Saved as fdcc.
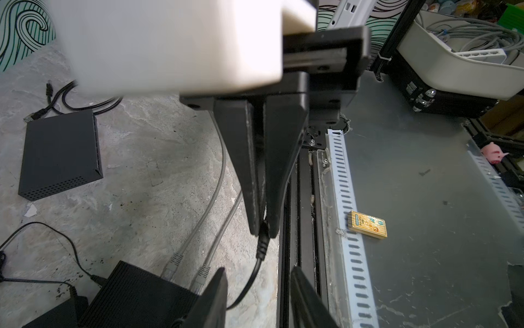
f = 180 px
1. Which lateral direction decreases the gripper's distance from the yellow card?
right
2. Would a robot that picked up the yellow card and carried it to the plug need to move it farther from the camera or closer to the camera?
closer
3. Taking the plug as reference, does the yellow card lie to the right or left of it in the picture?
right
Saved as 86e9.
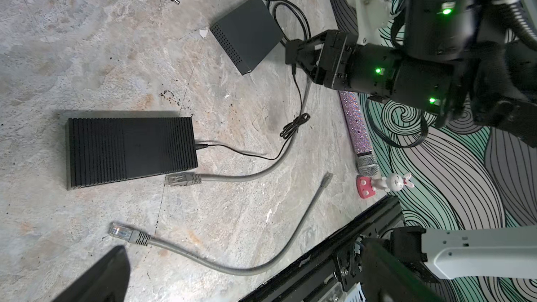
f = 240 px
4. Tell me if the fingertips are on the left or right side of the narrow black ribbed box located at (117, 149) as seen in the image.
right
